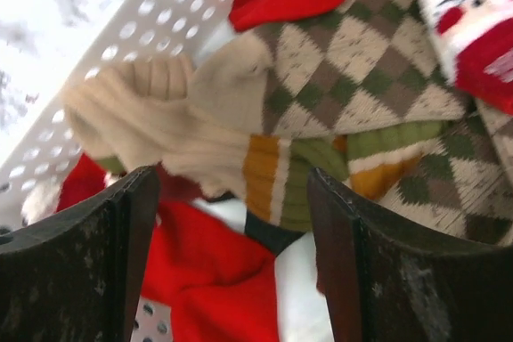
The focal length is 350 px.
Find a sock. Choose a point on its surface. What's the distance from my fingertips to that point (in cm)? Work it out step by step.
Where the fingertips would meet: at (230, 176), depth ≈ 14.9 cm
Sock: at (351, 69), depth ≈ 16.3 cm
Ahead = object depth - fingertip depth = 16.3 - 14.9 = 1.4 cm
Right of the fingertips ≈ 5.6 cm
Down from the fingertips ≈ -4.8 cm
Total distance = sqrt(ahead^2 + right^2 + down^2) = sqrt(1.4^2 + 5.6^2 + (-4.8)^2) = 7.5 cm
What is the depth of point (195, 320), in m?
0.21
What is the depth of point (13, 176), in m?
0.20
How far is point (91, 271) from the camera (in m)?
0.09
